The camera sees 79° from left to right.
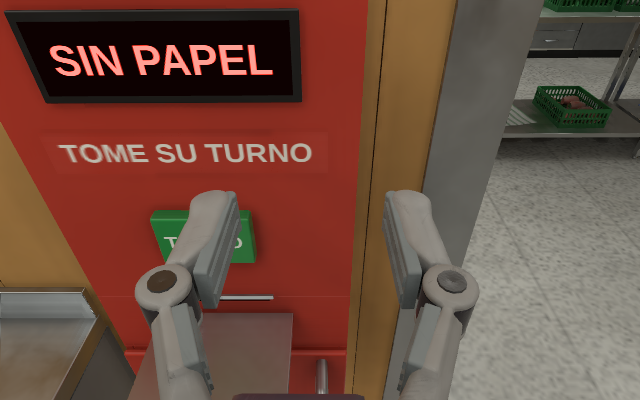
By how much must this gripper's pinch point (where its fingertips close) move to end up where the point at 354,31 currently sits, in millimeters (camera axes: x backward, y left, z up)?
(-85, -21, 96)

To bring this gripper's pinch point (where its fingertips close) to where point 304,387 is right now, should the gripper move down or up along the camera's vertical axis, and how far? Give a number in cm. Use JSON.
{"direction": "down", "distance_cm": 19.3}

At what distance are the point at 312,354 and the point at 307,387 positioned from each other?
0.207ft

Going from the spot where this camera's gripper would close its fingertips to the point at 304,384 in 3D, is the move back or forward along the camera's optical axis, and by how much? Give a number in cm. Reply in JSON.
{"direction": "forward", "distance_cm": 29.4}

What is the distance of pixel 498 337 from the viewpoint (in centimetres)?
156.6

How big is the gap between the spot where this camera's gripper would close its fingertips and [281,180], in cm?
14.7

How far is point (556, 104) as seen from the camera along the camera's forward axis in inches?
100.99

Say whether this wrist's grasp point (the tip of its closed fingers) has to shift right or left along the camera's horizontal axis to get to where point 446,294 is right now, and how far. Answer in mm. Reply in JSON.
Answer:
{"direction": "right", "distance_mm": 31}

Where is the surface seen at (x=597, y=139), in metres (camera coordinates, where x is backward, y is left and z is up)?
(-2.836, -2.018, 0.440)

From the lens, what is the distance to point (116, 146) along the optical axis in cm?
24.7

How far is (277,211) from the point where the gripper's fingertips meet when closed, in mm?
162

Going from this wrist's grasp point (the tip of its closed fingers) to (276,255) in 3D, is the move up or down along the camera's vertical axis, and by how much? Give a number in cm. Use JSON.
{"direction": "down", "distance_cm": 3.6}

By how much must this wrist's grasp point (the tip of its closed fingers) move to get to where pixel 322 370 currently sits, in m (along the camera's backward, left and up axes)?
(-0.254, -0.005, -0.156)

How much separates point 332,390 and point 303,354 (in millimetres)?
75

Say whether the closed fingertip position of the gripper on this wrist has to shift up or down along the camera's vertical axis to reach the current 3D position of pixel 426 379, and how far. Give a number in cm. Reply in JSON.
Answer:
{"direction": "down", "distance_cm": 2.7}

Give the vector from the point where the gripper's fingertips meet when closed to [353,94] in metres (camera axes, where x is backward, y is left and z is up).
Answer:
(-0.106, -0.022, 0.069)

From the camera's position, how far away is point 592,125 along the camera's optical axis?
2.538 metres

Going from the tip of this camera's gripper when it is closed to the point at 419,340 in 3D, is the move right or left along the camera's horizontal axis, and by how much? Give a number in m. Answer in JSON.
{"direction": "right", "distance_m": 0.023}

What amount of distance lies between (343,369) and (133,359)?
20.9 centimetres

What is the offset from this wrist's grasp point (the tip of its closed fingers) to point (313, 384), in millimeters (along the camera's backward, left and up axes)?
(-294, 4, -188)
